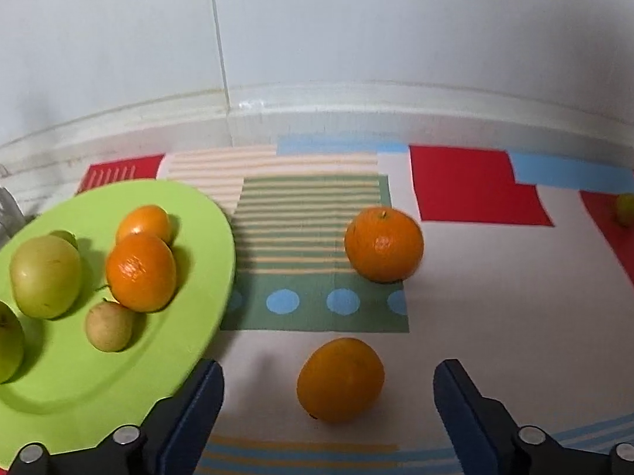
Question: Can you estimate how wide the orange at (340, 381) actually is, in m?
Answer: Approx. 0.035 m

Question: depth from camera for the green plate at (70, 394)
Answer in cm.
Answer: Approx. 13.8 cm

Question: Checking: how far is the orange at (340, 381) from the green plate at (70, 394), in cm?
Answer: Approx. 13.5 cm

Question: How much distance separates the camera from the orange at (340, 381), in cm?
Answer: Approx. 12.7 cm

